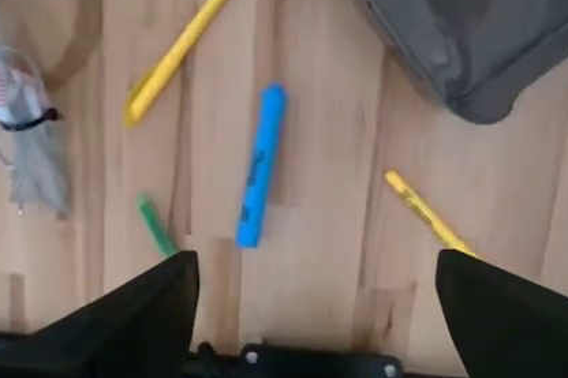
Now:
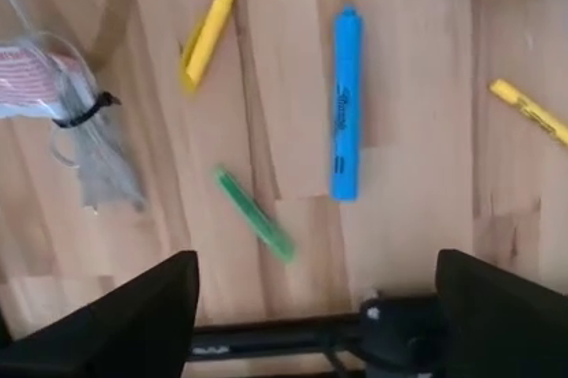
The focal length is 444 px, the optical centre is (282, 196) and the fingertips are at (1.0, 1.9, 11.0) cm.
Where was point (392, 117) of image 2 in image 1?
[299, 183]
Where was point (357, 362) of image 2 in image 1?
out of view
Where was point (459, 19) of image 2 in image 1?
[366, 114]
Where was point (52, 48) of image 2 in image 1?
[14, 63]
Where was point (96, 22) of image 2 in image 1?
[60, 50]
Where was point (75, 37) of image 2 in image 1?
[38, 59]
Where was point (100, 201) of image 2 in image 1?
[26, 202]
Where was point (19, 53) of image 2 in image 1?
out of view
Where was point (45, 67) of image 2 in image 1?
[2, 76]
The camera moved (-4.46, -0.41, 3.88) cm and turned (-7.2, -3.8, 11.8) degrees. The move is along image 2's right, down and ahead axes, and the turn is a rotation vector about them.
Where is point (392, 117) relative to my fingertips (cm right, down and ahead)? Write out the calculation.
Match in image 1: (299, 183)
Lens distortion: small
Without the rotation = (299, 183) rotated by (7.2, 3.8, -11.8) degrees = (320, 121)
Shift in x = 320 - 392 = -72 px
Pixels from centre = 320 - 282 = 38 px
Depth = (focal length * move right - pixels from centre * move ahead) / shift = (444 * (-4.46) - 38 * 3.88) / (-72) = (-1980.24 - 147.44) / (-72) = -2127.68 / (-72) = 29.6 cm
Right of the camera = (x - centre x) * depth / focal length = (392 - 282) * 29.6 / 444 = 7.3 cm
Down from the camera = (y - centre y) * depth / focal length = (117 - 196) * 29.6 / 444 = -5.3 cm
Offset = (right, down, depth) - fingertips = (7.3, -5.3, 29.6) - (1.0, 1.9, 11.0) = (6.3, -7.2, 18.6) cm
Between the fingers? no
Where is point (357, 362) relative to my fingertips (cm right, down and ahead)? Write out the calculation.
Match in image 1: out of view, so can't triangulate
Estimated depth ≈ 34.7 cm
Right of the camera = (x - centre x) * depth / focal length = (357 - 282) * 34.7 / 444 = 5.9 cm
Down from the camera = (y - centre y) * depth / focal length = (362 - 196) * 34.7 / 444 = 13.0 cm
Offset = (right, down, depth) - fingertips = (5.9, 13.0, 34.7) - (1.0, 1.9, 11.0) = (4.9, 11.1, 23.7) cm
Between the fingers? no
